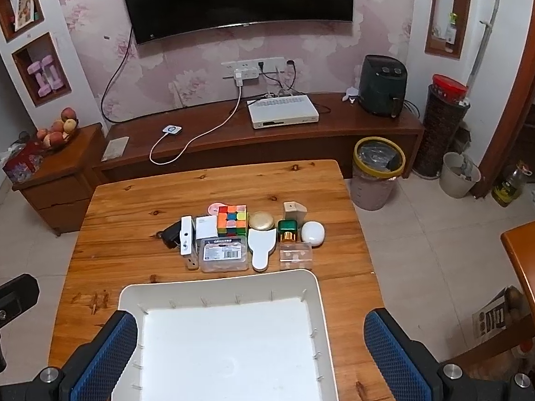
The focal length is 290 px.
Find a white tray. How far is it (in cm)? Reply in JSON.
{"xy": [230, 360], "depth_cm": 42.3}
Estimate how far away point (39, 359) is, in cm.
101.0
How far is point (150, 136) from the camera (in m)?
1.340
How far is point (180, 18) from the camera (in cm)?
101.8
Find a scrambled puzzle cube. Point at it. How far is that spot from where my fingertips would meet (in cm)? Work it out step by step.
Where the fingertips would meet: pixel (254, 309), depth ≈ 12.9 cm
Scrambled puzzle cube: pixel (233, 216), depth ≈ 53.2 cm
Ahead = object depth - fingertip depth = 53.2 - 12.9 = 40.3 cm
Right of the fingertips ≈ -3.6 cm
Down from the fingertips ≈ -6.4 cm
Distance = sqrt(ahead^2 + right^2 + down^2) = sqrt(40.3^2 + (-3.6)^2 + (-6.4)^2) = 41.0 cm
